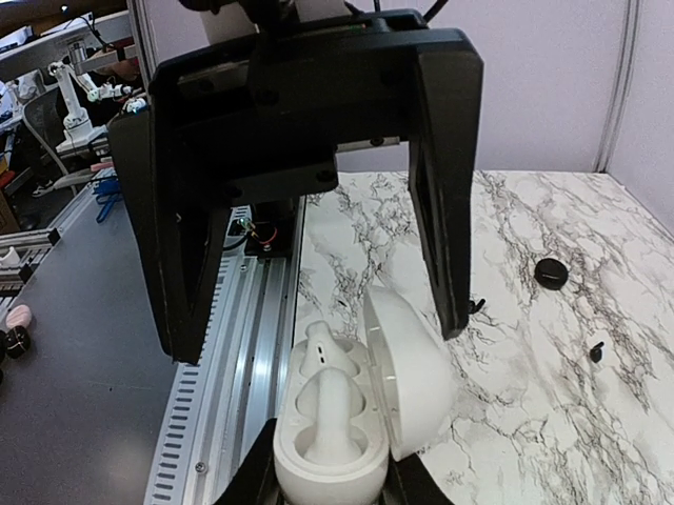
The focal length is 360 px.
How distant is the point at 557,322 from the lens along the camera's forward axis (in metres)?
0.373

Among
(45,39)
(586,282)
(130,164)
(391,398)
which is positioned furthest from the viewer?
(45,39)

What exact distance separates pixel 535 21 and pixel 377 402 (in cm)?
79.6

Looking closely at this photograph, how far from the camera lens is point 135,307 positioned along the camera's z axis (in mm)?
440

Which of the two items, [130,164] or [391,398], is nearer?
[391,398]

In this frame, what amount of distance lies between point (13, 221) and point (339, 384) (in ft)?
9.041

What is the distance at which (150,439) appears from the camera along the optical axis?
296mm

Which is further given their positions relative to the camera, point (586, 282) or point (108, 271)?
point (108, 271)

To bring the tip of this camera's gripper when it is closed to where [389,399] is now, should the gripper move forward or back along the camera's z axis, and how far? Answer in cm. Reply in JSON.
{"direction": "back", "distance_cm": 2.6}

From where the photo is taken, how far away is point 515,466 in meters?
0.253

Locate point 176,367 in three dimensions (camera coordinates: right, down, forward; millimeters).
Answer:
(-168, 130, 365)

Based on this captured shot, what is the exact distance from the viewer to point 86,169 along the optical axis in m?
1.069

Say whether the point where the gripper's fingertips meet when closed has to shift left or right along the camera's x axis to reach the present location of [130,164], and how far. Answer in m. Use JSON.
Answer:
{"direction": "left", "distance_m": 0.060}

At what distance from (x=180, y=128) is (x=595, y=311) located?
492mm

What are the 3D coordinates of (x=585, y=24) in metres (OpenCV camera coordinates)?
(0.551, -0.483, 0.536)

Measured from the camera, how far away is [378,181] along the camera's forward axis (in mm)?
663

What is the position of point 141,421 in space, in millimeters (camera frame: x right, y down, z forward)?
(-192, 176, 311)

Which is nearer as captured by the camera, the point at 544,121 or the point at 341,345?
the point at 341,345

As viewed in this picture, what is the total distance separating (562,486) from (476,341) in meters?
0.184

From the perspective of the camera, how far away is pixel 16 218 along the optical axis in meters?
1.901

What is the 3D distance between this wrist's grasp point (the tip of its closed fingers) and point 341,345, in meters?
0.026

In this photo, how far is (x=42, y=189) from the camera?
2618mm

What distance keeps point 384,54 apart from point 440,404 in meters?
0.091

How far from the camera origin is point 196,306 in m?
0.107

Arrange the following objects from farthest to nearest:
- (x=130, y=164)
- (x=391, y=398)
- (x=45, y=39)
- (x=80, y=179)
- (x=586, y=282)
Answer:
(x=80, y=179) > (x=45, y=39) > (x=586, y=282) > (x=130, y=164) > (x=391, y=398)

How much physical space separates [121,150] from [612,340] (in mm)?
496

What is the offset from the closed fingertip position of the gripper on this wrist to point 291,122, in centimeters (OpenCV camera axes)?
(-1.5, -9.9, 3.4)
